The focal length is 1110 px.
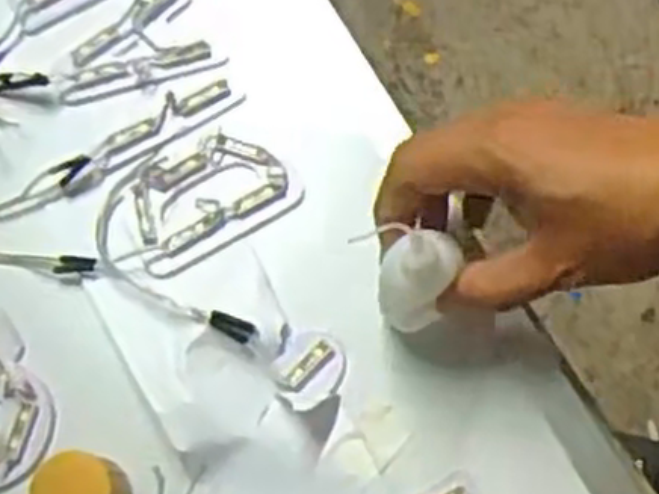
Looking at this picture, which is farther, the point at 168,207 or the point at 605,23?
the point at 605,23

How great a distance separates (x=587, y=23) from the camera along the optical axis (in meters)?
1.36

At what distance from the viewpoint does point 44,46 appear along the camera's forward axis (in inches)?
22.44

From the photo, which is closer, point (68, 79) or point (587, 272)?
point (587, 272)

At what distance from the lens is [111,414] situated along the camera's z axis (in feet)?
1.69

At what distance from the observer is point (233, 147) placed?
1.793ft

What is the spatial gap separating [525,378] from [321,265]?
110 millimetres

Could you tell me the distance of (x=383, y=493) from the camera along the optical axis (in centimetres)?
50.3

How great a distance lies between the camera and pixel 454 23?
1367 millimetres

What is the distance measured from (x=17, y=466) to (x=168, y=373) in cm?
7.8

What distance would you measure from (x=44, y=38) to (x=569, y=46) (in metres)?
0.91

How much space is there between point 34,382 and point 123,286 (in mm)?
58

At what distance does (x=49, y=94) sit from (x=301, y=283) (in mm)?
160

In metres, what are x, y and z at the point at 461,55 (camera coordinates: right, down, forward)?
(0.164, -0.238, 1.360)

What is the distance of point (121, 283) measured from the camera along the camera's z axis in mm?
531

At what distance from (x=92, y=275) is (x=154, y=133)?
7.5cm

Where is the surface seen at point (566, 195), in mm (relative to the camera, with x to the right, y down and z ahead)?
(91, -20, 421)

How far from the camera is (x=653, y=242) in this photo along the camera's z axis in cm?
42.5

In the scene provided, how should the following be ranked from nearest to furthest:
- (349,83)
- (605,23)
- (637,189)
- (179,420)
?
(637,189), (179,420), (349,83), (605,23)

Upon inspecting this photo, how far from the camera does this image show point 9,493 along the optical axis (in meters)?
0.51

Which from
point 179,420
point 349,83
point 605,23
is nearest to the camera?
point 179,420

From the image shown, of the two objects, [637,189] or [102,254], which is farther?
[102,254]

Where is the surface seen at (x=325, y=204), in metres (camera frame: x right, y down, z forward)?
(-0.002, -0.020, 0.536)
